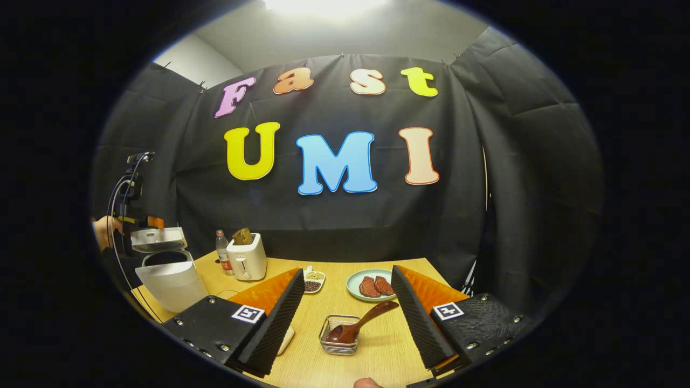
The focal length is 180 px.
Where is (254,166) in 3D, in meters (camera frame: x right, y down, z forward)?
(-0.443, -0.169, 0.753)

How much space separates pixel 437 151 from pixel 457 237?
0.479 meters

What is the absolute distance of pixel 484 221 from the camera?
0.680 m

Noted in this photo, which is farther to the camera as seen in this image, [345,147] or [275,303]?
[345,147]

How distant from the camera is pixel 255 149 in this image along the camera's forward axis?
2.473ft

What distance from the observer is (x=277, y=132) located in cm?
74.7

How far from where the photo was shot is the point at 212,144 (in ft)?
2.475

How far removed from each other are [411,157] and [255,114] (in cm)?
83.9

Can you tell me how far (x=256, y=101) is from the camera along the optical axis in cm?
75.1

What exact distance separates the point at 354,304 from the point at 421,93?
1.097 metres

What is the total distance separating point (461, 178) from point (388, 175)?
368 millimetres

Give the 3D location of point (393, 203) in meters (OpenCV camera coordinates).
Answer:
(0.205, 0.032, 0.722)

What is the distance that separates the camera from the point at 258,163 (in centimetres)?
75.2

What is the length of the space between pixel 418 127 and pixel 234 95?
110.0 cm

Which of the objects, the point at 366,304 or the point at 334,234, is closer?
the point at 366,304

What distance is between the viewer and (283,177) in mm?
750

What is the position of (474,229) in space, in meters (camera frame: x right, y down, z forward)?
(0.645, 0.182, 0.688)

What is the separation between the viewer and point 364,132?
0.727m

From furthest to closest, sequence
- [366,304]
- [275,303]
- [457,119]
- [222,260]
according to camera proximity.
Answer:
[457,119], [222,260], [366,304], [275,303]

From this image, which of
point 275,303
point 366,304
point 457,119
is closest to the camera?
point 275,303

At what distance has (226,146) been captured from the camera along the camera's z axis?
755 millimetres

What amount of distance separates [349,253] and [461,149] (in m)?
0.780

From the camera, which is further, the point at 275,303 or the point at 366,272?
the point at 366,272
